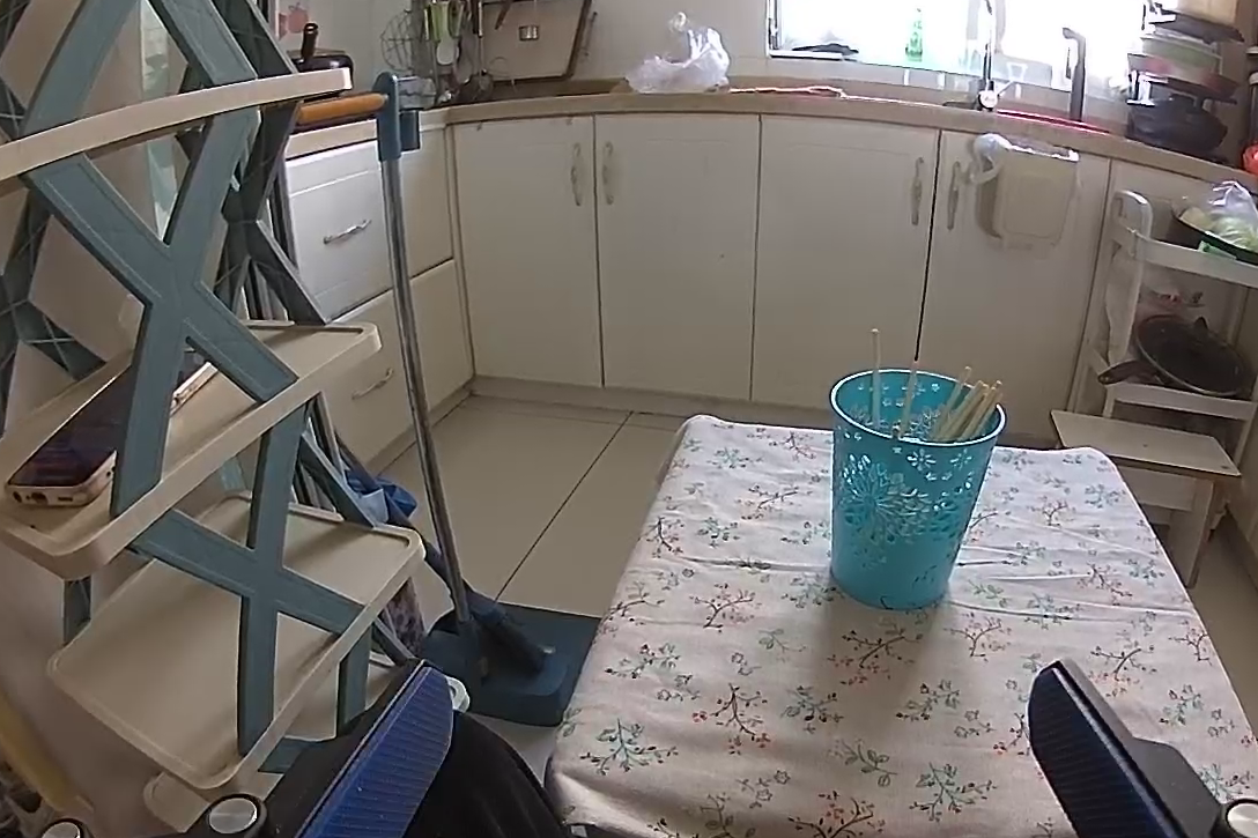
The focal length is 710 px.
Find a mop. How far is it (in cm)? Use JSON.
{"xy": [429, 457], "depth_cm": 73.1}
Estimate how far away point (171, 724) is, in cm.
31.1
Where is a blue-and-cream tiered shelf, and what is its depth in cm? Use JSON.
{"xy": [162, 317], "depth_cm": 22.7}
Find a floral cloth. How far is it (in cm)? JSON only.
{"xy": [809, 733], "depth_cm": 43.8}
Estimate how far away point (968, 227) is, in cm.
136.3
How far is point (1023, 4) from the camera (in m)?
1.520
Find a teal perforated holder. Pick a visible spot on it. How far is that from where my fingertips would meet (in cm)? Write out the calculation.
Where the fingertips would meet: at (732, 651), depth ≈ 13.1 cm
Teal perforated holder: at (914, 487), depth ≈ 48.6 cm
Ahead = object depth − fingertip depth = 48.6 − 13.1 = 35.5 cm
Right of the fingertips ≈ 12.6 cm
Down from the fingertips ≈ -2.0 cm
Straight-line distance = √(ahead² + right² + down²) = √(35.5² + 12.6² + (-2.0)²) = 37.7 cm
